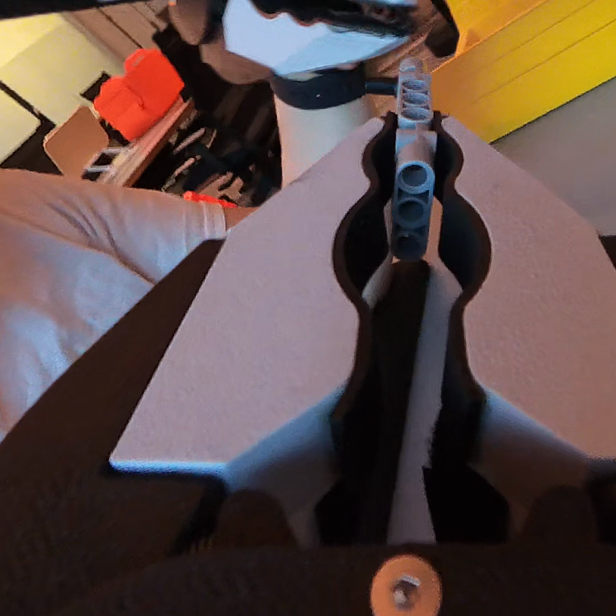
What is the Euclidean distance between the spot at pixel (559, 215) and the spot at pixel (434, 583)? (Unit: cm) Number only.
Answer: 6.0
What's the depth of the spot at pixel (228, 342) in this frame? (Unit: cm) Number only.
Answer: 8.3
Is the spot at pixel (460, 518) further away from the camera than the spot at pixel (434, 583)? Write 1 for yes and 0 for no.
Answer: 1
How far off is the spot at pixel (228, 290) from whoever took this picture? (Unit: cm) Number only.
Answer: 9.1
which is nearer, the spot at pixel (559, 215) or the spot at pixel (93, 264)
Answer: spot at pixel (559, 215)
